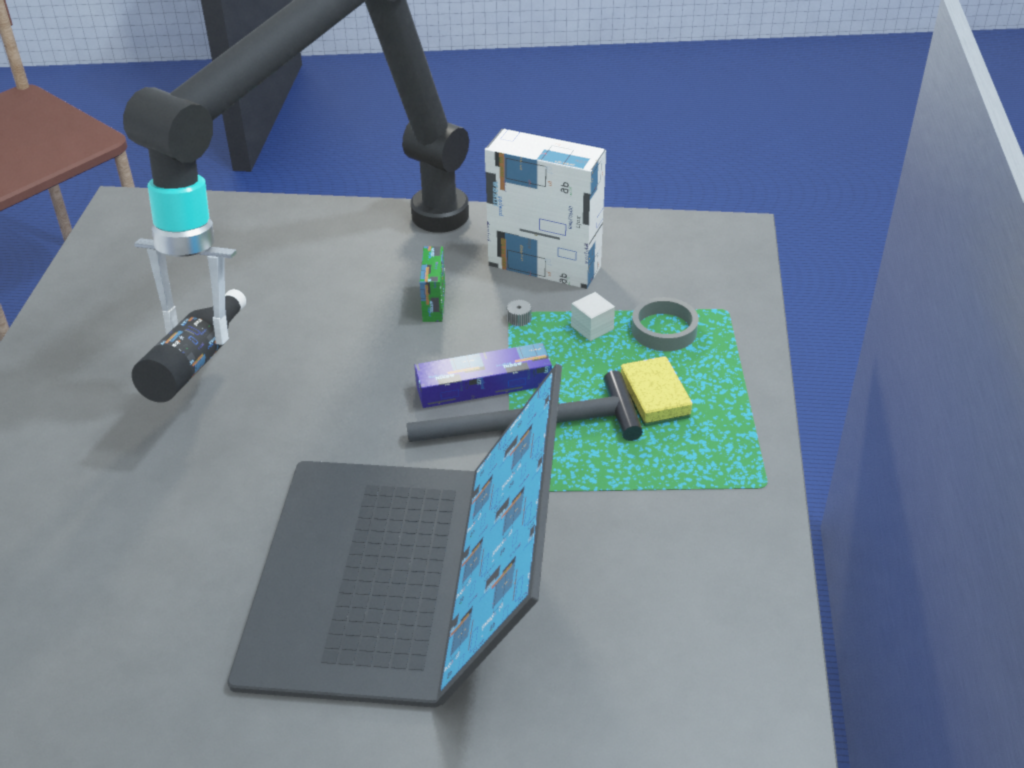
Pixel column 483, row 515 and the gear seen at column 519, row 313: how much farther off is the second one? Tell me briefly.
0.34 m.
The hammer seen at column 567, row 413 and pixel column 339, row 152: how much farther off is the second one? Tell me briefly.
1.97 m.
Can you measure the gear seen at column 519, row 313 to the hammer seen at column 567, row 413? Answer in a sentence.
It comes to 0.22 m.
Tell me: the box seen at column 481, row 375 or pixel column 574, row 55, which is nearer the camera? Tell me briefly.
The box seen at column 481, row 375, I think.
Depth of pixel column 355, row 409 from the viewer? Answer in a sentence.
The camera is 1.63 m from pixel column 355, row 409.
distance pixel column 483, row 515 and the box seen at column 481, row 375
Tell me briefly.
About 0.27 m.
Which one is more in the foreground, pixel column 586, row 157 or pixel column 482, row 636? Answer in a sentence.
The closer one is pixel column 482, row 636.
